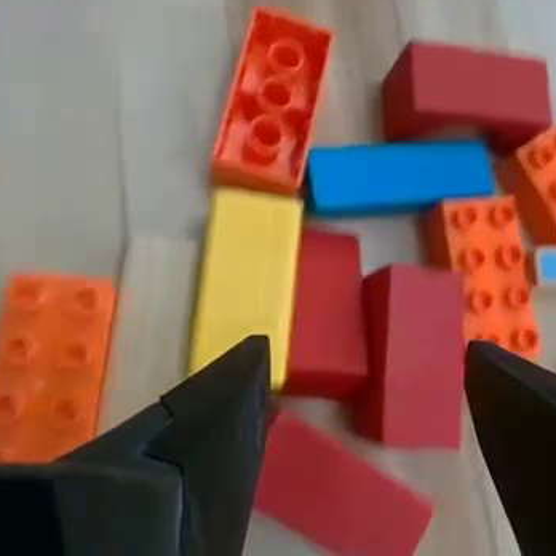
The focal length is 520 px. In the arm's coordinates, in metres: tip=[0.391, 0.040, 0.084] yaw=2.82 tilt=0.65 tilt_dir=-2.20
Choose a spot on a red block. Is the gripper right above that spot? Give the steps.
Red block: pixel (328, 371)
Spot straight below the gripper: (311, 377)
Gap right in the picture ~ 0.006 m
Gap up in the picture ~ 0.002 m
Picture right, in the arm's axes = (cos(yaw), sin(yaw)) = (cos(2.82), sin(2.82)) = (-0.949, 0.316)
Picture up, in the arm's axes = (-sin(yaw), cos(yaw)) = (-0.316, -0.949)
Move = gap right * picture right + gap up * picture up = 0.006 * (-0.949, 0.316) + 0.002 * (-0.316, -0.949) = (-0.006, 0.000) m
Goal = tip + move = (0.391, 0.040) + (-0.006, 0.000) = (0.385, 0.040) m
Length of the move = sqrt((-0.006)**2 + 0.000**2) = 0.006 m
Lined up (within 0.02 m)? 0.006 < 0.02, so yes
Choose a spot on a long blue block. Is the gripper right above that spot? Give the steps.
Long blue block: pixel (371, 179)
Spot straight below the gripper: (311, 377)
Gap right in the picture ~ 0.024 m
Gap up in the picture ~ 0.074 m
Picture right, in the arm's axes = (cos(yaw), sin(yaw)) = (cos(2.82), sin(2.82)) = (-0.949, 0.316)
Picture up, in the arm's axes = (-sin(yaw), cos(yaw)) = (-0.316, -0.949)
Move = gap right * picture right + gap up * picture up = 0.024 * (-0.949, 0.316) + 0.074 * (-0.316, -0.949) = (-0.046, -0.063) m
Goal = tip + move = (0.391, 0.040) + (-0.046, -0.063) = (0.345, -0.023) m
Length of the move = sqrt((-0.046)**2 + (-0.063)**2) = 0.078 m
Lined up (within 0.02 m)? 0.078 >= 0.02, so no
